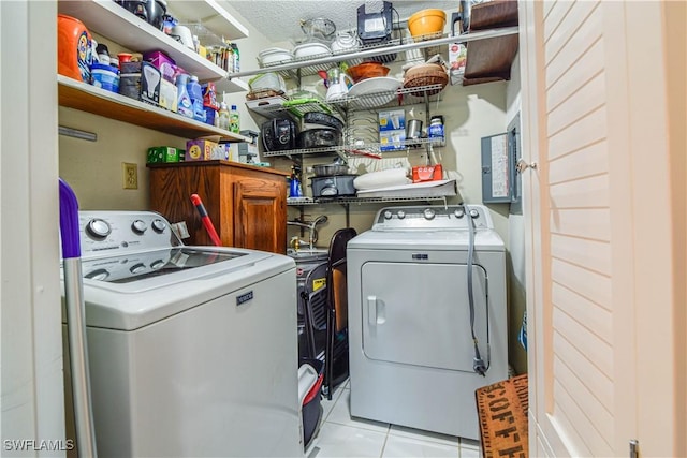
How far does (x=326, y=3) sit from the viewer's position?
2.35 metres

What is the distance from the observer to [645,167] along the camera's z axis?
15.3 inches

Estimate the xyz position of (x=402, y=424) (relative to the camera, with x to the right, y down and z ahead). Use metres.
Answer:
(0.33, 1.11, 1.82)

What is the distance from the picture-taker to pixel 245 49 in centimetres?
252

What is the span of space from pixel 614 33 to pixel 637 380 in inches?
18.2

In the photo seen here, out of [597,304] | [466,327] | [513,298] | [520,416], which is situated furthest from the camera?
[513,298]

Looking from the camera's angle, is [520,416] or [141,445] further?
[520,416]

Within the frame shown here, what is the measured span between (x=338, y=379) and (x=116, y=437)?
1.84 m

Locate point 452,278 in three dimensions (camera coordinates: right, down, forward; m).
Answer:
(0.58, 0.26, 1.69)

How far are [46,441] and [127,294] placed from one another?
27cm

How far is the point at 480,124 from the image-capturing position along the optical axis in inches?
96.7

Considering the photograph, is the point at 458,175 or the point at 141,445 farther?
the point at 458,175

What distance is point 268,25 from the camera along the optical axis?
2625 millimetres

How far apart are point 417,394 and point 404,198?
1.32 meters

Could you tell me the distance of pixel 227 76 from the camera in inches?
74.6

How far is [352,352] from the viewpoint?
75.2 inches

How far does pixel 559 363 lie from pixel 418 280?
1072 millimetres

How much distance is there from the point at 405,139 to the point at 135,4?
1730 mm

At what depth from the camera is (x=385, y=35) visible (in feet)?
7.48

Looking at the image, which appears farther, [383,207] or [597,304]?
[383,207]

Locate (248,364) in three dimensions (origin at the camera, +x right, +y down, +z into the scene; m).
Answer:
(-0.28, 0.39, 0.93)

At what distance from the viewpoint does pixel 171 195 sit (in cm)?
160

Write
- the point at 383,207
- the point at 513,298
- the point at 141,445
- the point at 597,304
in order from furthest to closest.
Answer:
the point at 383,207
the point at 513,298
the point at 141,445
the point at 597,304
